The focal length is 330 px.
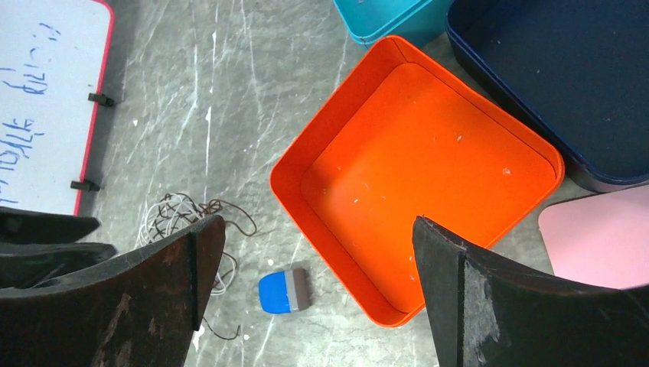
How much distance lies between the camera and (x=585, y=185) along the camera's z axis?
24.0cm

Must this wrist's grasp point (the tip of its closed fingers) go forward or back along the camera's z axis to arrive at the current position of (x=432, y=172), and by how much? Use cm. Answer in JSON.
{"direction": "forward", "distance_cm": 15.8}

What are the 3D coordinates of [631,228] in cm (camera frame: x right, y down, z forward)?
(21.6, 3.3, 23.6)

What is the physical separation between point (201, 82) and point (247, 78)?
3.57 inches

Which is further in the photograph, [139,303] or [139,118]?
[139,118]

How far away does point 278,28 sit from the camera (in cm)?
42.5

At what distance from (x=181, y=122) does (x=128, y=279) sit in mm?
467

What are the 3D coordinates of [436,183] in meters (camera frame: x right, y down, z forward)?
(0.097, 0.002, 0.304)

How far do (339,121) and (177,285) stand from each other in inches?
10.37

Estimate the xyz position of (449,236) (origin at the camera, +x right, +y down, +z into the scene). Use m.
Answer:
(0.039, 0.018, 0.109)

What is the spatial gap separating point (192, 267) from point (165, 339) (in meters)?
0.024

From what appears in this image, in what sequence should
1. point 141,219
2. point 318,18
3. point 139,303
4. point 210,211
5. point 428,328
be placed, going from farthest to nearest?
1. point 141,219
2. point 210,211
3. point 318,18
4. point 428,328
5. point 139,303

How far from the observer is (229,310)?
1.336 ft

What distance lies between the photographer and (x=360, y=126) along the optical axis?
348 mm

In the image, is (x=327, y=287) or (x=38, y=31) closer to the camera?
(x=327, y=287)

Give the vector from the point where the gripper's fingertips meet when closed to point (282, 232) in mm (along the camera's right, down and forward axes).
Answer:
(-49, 40, 234)

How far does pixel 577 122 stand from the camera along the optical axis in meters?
0.258

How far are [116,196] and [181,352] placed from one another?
54.8 cm

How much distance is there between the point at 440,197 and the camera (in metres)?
0.301

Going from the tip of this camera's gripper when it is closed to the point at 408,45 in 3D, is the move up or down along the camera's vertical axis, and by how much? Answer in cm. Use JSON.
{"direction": "up", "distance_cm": 13.2}

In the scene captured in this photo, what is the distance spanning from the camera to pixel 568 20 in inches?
10.64

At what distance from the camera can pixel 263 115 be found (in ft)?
1.375

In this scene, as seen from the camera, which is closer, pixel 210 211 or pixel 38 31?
pixel 210 211

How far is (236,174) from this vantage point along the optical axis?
16.91 inches

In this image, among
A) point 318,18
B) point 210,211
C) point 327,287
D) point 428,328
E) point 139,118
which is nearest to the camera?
point 428,328

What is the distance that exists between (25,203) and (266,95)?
1.514ft

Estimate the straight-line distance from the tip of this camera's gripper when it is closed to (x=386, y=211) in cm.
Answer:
18.5
